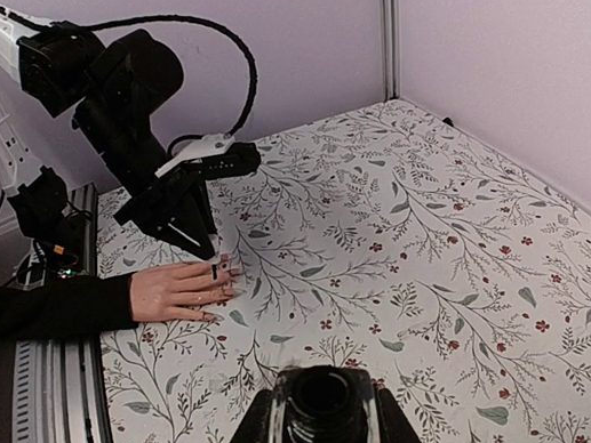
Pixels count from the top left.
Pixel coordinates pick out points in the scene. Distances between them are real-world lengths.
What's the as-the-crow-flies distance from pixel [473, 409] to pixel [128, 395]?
It's about 14.1 inches.
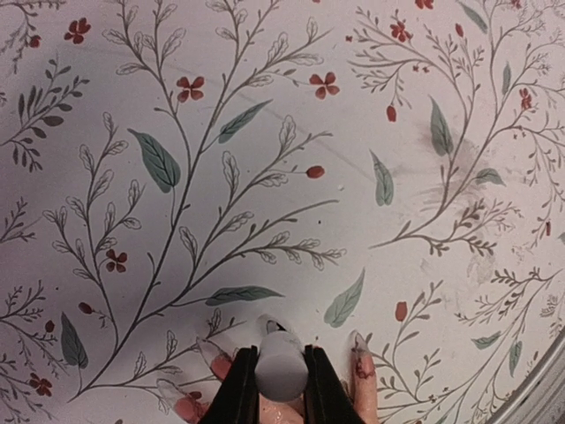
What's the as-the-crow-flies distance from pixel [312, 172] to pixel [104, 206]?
It's about 3.9 inches.
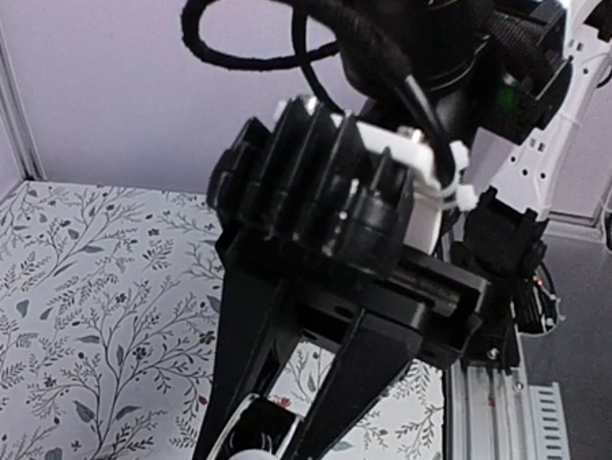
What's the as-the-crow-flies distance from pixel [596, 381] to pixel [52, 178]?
It's about 36.8 inches.
